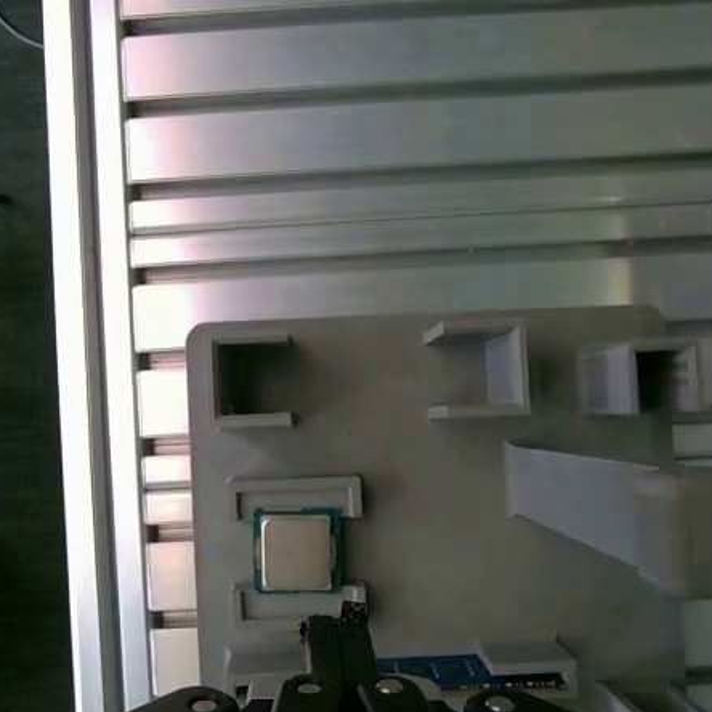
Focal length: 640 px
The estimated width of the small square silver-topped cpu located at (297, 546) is 3.2 cm.
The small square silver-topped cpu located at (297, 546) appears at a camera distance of 27.3 cm.
